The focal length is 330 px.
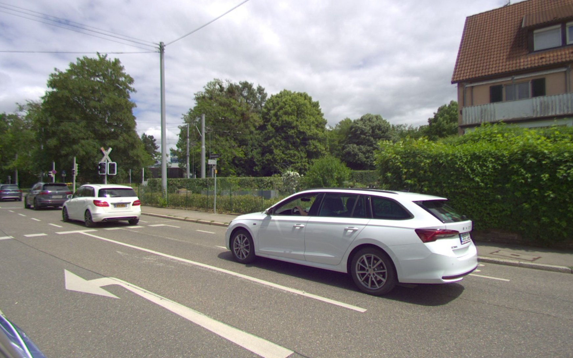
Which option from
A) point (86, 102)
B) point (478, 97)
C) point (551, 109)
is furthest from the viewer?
point (86, 102)

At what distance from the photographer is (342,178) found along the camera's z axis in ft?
66.4

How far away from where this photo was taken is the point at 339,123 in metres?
76.7

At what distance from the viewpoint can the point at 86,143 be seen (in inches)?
1507

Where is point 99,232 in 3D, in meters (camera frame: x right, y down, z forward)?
(-6.04, 1.69, 10.50)

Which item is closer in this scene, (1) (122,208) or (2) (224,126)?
(1) (122,208)

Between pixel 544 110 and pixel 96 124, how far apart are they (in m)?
42.5

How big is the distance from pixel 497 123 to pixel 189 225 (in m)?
13.8

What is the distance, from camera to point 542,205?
7.80 m

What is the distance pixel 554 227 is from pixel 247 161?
4752cm

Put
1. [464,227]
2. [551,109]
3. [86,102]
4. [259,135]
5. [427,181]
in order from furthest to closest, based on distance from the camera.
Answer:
[259,135] → [86,102] → [551,109] → [427,181] → [464,227]

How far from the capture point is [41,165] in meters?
39.8

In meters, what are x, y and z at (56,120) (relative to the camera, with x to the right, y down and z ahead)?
(-27.20, -6.76, 38.16)

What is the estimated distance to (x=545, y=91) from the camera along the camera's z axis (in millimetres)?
16414

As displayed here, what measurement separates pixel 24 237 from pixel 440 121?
7334 cm

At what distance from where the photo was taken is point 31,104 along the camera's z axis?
55.5 meters

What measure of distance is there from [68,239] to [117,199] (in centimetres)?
256

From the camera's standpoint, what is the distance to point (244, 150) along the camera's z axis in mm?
53137

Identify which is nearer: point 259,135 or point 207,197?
point 207,197

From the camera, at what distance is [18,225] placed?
12.0 metres

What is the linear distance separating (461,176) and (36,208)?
841 inches

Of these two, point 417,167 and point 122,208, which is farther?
point 122,208

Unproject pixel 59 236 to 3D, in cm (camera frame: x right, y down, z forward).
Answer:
(-660, 163, 940)
